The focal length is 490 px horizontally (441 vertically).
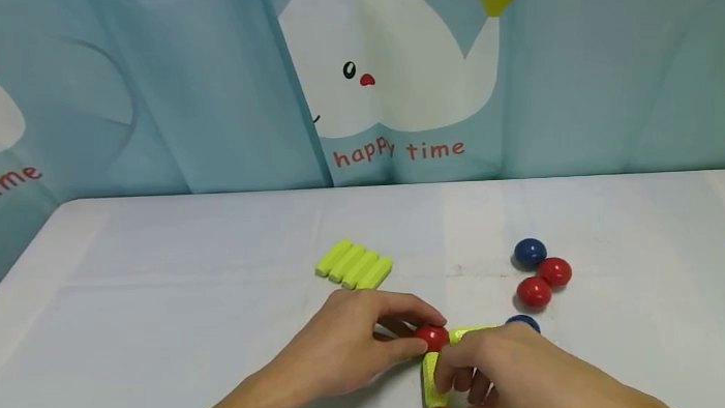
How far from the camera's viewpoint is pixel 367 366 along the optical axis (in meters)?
0.374

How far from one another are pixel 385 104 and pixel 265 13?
0.166 meters

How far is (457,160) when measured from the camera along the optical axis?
63.2 cm

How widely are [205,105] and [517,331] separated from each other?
0.433 meters

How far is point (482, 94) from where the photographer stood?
0.556 m

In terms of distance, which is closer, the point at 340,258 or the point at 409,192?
the point at 340,258

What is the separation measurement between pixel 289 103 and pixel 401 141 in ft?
0.472

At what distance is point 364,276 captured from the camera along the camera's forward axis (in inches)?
20.77

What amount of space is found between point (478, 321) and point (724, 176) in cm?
43.0

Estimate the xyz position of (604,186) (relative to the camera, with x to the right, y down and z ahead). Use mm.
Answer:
(321, -25, 615)

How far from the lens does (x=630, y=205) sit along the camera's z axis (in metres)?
0.577

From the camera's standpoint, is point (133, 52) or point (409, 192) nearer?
point (133, 52)

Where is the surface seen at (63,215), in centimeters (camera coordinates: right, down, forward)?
(-37.0, 1.4, 67.8)

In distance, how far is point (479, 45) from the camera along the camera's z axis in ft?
1.660

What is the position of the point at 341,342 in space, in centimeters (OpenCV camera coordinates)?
(-1.5, 11.4, 37.5)

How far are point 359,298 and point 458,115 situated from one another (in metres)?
0.295

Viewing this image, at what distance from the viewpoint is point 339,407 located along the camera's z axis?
438 mm

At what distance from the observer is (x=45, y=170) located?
67.6 cm

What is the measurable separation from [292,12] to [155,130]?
254 mm

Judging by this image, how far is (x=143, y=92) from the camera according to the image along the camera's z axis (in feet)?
1.868

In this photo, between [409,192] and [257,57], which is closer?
[257,57]
